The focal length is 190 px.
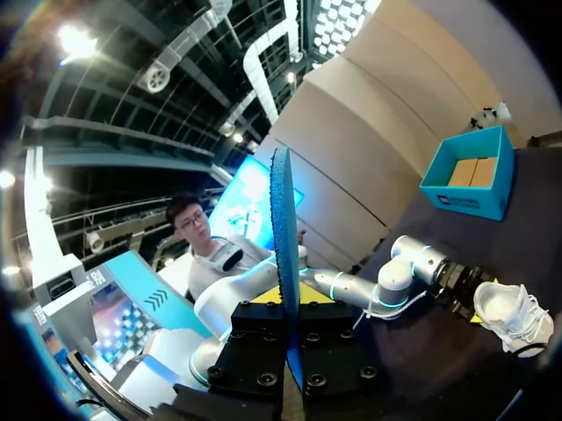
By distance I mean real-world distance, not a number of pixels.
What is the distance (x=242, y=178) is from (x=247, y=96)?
17.814ft

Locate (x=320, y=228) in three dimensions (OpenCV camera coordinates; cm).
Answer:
(31.4, 14.4, 208.8)

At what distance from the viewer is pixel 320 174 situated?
188.1 centimetres

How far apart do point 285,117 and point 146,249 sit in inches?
273.05

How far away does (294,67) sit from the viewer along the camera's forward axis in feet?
17.358

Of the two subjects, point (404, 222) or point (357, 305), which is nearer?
point (357, 305)

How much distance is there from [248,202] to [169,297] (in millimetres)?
1696

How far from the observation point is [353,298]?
1.664 ft

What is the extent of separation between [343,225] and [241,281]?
1.803 meters

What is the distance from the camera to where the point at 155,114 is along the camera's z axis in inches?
139.90

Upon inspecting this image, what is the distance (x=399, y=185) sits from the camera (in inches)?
65.40

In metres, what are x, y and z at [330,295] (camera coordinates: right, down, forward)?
(0.122, 0.259, 0.557)

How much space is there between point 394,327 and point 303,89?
6.103 feet

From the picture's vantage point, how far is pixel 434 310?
0.378 m

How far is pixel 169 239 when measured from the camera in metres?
5.624

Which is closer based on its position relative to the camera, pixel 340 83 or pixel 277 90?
pixel 340 83

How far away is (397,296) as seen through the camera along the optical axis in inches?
15.88

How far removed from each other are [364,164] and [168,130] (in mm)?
5833

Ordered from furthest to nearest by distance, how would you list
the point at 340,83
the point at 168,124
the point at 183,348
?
the point at 168,124, the point at 340,83, the point at 183,348

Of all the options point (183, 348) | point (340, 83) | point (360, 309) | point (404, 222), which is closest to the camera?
point (183, 348)

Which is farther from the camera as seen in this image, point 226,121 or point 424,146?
point 226,121

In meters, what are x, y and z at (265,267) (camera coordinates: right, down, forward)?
(-0.075, 0.142, 0.485)

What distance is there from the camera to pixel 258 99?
19.191ft
